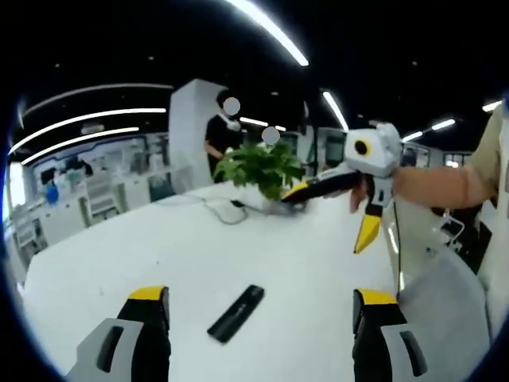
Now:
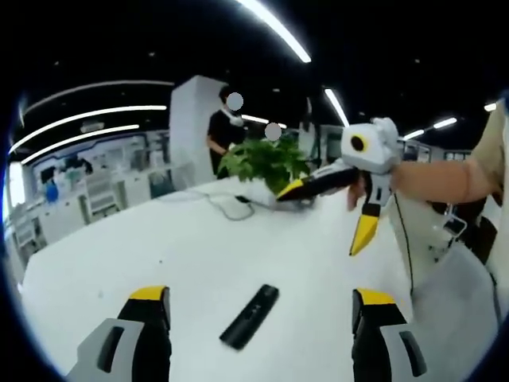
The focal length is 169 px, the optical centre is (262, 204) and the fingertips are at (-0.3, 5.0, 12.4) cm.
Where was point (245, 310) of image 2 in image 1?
[232, 308]
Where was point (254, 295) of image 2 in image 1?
[241, 294]
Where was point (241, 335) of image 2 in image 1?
[227, 330]
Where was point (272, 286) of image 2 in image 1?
[258, 286]
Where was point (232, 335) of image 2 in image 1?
[219, 330]
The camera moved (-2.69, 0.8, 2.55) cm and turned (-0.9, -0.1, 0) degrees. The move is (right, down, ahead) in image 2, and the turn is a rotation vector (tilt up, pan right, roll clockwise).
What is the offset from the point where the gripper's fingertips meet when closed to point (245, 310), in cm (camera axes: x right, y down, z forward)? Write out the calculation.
In image 1: (232, 308)
Lens distortion: too large to triangulate
Estimated depth: about 25.5 cm
Right of the camera: about -3.0 cm
Down from the camera: about 18.6 cm
Offset = (right, down, depth) - fingertips = (-3.0, 18.6, 25.5) - (-0.3, 5.0, 12.4) = (-2.7, 13.6, 13.1) cm
Would closing now pinch that exact spot? no
